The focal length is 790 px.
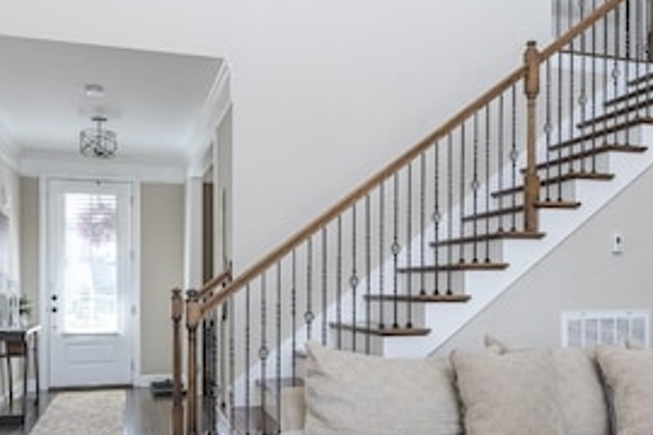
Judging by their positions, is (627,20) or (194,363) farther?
(627,20)

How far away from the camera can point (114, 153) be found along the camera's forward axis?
8365 mm

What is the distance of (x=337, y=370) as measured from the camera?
3024mm

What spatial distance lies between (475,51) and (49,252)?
215 inches

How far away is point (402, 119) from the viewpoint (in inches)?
229

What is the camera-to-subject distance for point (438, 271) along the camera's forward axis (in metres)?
4.97

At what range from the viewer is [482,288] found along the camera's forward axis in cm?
464

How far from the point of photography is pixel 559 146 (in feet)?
19.4

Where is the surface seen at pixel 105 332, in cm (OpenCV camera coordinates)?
(-247, 133, 919)

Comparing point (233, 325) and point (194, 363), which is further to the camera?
point (233, 325)

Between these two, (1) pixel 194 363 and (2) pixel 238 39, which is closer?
(1) pixel 194 363

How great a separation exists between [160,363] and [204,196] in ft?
7.03

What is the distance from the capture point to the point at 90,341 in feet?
29.9

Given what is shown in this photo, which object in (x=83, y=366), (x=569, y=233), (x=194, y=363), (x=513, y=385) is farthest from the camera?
(x=83, y=366)

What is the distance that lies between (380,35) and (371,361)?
3346mm

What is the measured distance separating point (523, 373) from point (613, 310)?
210cm

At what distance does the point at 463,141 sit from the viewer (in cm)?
581

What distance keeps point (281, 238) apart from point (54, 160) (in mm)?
4591

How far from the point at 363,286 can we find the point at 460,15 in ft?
7.18

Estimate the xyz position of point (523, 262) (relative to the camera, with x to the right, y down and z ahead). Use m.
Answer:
(1.22, 0.28, 4.71)

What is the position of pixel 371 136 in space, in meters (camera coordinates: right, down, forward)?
(0.34, -0.57, 5.75)

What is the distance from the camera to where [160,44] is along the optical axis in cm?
546

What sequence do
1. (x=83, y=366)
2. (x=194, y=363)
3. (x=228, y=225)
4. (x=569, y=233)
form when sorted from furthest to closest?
1. (x=83, y=366)
2. (x=228, y=225)
3. (x=569, y=233)
4. (x=194, y=363)
